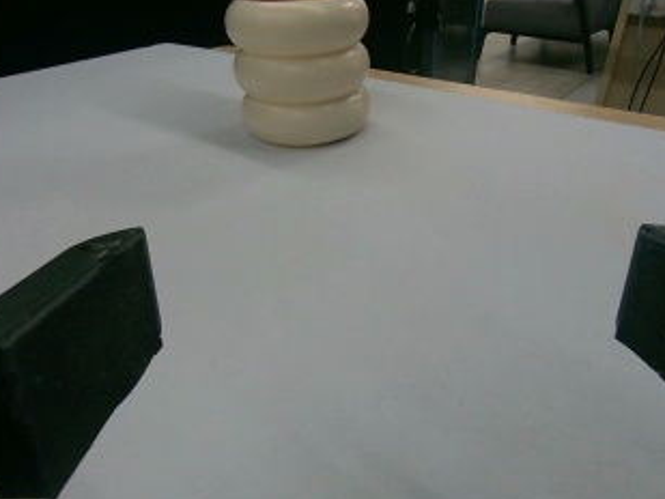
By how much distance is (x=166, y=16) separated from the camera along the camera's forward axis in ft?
3.23

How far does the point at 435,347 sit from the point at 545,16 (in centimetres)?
330.3

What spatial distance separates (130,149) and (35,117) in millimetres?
152

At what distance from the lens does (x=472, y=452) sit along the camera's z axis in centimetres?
14.6

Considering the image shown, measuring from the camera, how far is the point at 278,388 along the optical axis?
17.3cm

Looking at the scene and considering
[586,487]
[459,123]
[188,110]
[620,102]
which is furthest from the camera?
[620,102]

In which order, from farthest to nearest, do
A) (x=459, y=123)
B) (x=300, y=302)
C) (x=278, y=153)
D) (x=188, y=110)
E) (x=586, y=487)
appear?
(x=188, y=110) → (x=459, y=123) → (x=278, y=153) → (x=300, y=302) → (x=586, y=487)

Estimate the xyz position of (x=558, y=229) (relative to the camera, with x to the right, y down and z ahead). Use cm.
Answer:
(12.2, -1.1, 24.7)

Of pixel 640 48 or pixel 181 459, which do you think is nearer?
pixel 181 459

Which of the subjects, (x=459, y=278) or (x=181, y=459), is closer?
(x=181, y=459)

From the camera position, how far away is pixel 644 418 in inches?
5.93

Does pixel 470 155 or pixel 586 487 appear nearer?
pixel 586 487

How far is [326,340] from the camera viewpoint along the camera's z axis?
0.19 m

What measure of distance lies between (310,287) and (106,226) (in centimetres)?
13.7

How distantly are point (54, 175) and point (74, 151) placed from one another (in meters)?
0.04

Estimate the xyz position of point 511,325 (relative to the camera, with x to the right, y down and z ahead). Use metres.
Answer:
(0.074, 0.032, 0.190)

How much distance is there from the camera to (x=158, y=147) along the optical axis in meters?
0.38

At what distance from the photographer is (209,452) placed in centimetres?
15.3

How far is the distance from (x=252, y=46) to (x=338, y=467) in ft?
0.91

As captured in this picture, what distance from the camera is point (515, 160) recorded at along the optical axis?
0.32m

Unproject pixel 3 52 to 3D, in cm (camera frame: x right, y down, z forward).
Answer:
(-52.7, -31.6, 77.0)

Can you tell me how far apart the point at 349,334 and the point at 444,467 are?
0.217ft

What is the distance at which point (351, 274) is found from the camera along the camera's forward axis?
0.744ft
